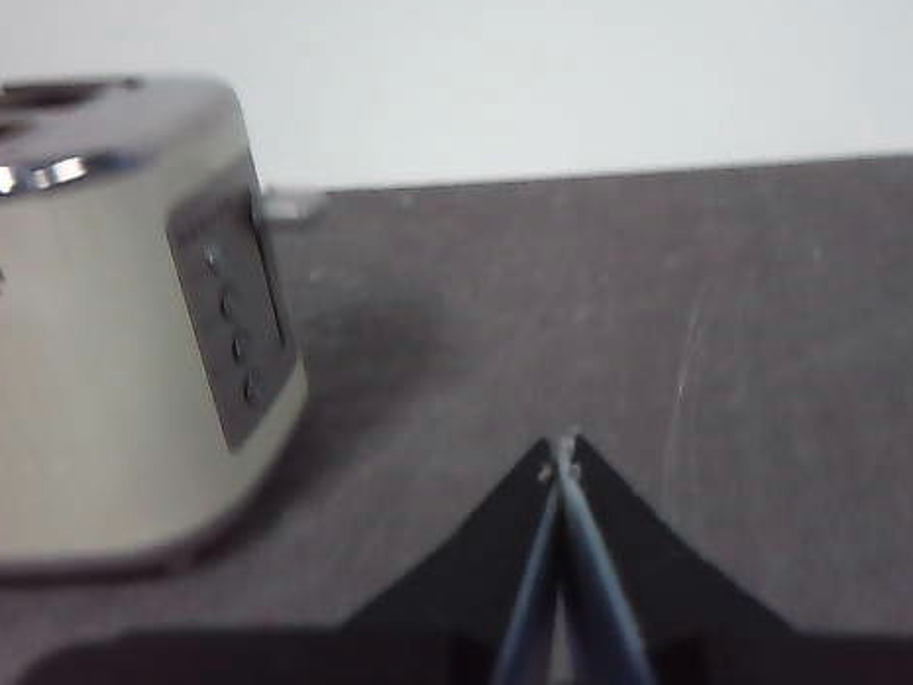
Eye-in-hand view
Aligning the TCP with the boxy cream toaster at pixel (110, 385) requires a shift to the left.
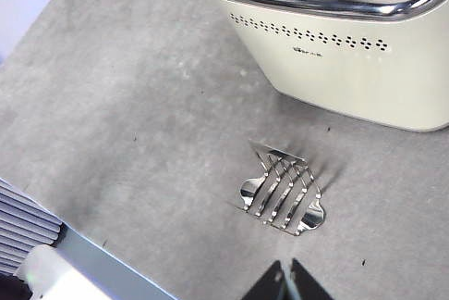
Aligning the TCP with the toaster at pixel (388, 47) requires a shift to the right.
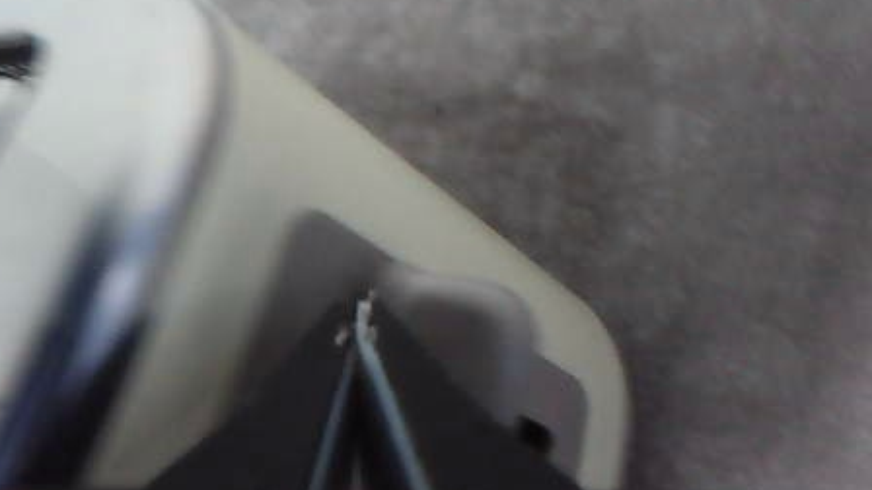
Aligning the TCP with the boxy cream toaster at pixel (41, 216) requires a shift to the left.
